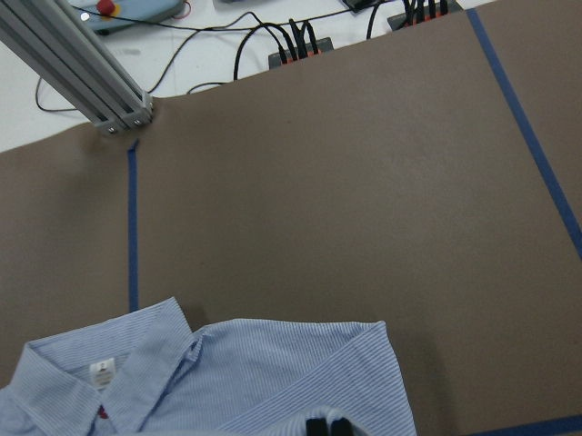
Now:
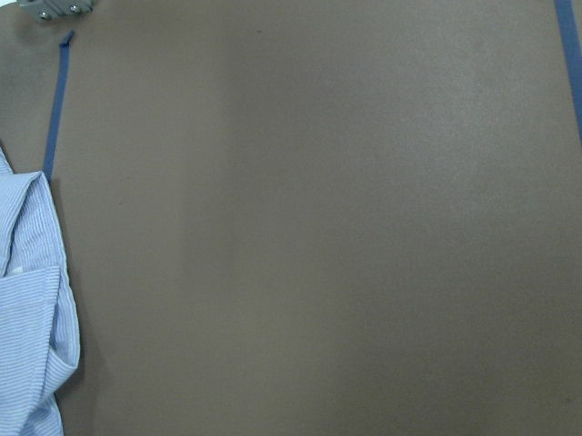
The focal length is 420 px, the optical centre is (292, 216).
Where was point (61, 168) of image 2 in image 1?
[146, 245]
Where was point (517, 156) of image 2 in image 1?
[499, 181]
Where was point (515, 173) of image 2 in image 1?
[500, 192]
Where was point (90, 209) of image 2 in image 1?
[177, 273]
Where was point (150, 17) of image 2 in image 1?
[200, 122]
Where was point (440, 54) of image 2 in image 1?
[428, 120]
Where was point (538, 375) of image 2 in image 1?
[554, 330]
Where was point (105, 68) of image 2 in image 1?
[170, 164]
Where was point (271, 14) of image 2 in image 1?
[296, 108]
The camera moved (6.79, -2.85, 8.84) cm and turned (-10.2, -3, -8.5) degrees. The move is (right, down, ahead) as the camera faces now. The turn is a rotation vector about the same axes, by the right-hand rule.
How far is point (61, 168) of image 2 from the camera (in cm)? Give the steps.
Same point in image 1: (146, 245)
Lens distortion: small
With the camera's turn undone = (146, 245) rotated by (10.2, 3, 8.5) degrees = (172, 150)
Disparity in x = 172 - 61 = 111 px
Pixels from centre = 172 - 292 = -120 px
Depth = (focal length * move right - pixels from centre * move ahead) / disparity = (420 * 6.79 - (-120) * 8.84) / 111 = (2851.8 - (-1060.8)) / 111 = 3912.6 / 111 = 35.2 cm
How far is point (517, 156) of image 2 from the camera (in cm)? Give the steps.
Same point in image 1: (499, 181)
Lens distortion: small
With the camera's turn undone = (499, 181) rotated by (10.2, 3, 8.5) degrees = (542, 137)
Disparity in x = 542 - 517 = 25 px
Pixels from centre = 542 - 292 = 250 px
Depth = (focal length * move right - pixels from centre * move ahead) / disparity = (420 * 6.79 - 250 * 8.84) / 25 = (2851.8 - 2210) / 25 = 641.8 / 25 = 25.7 cm
